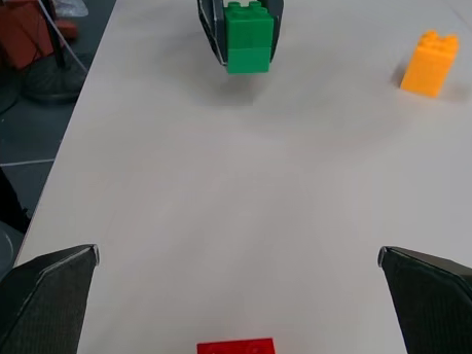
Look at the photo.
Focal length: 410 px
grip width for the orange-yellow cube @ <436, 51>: 0.03 meters
